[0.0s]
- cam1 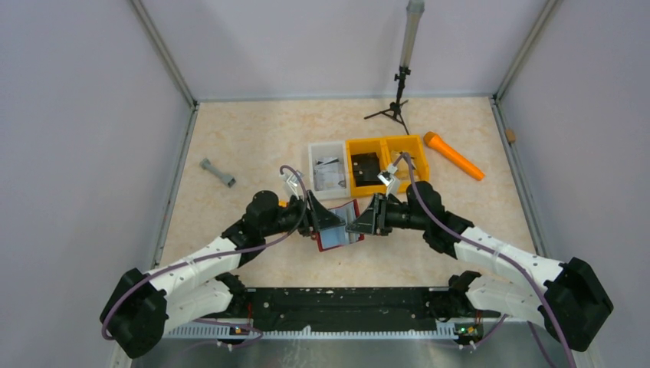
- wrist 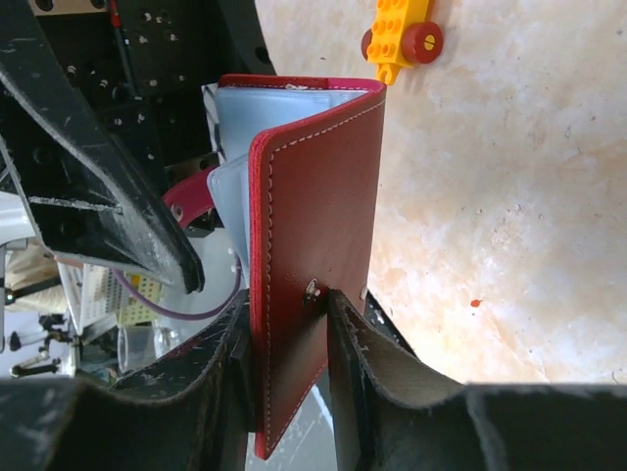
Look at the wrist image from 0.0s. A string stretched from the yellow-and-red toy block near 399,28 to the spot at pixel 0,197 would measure 39.0 centimeters.
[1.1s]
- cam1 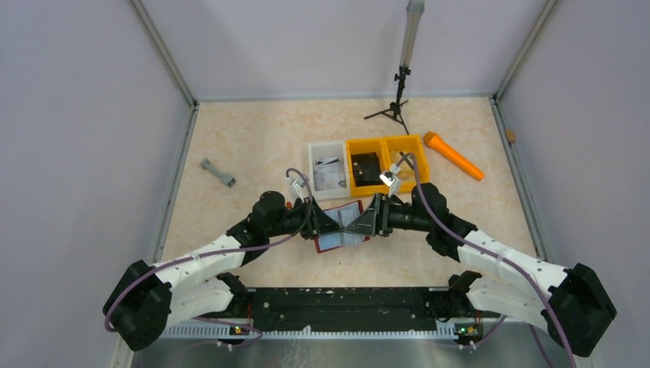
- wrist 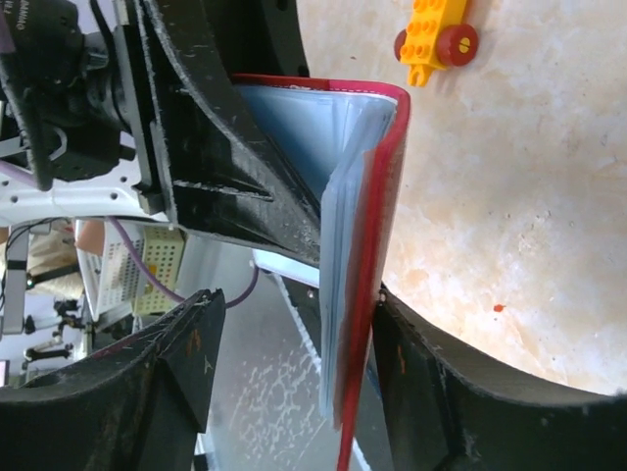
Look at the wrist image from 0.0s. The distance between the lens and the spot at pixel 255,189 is 9.7 centimeters.
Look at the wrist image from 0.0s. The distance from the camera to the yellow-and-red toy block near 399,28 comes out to 29.3 centimeters.
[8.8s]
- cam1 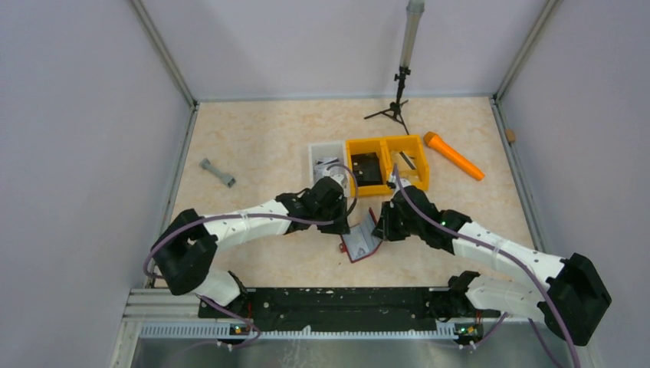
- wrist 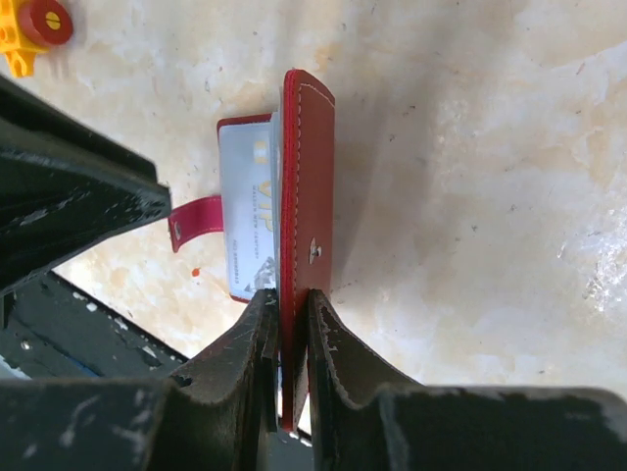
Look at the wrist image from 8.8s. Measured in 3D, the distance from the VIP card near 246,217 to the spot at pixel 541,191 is 14.0 centimeters.
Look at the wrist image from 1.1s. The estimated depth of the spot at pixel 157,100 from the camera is 16.7 centimeters.
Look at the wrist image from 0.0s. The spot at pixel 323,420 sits 40.2 centimeters from the camera.
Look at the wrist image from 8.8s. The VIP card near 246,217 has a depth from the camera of 22.6 centimeters.
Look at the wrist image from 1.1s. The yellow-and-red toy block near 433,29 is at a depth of 29.4 centimeters.
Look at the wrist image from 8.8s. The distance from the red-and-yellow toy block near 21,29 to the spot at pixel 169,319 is 20.2 centimeters.
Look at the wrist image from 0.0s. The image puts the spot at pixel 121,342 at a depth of 83.1 centimeters.
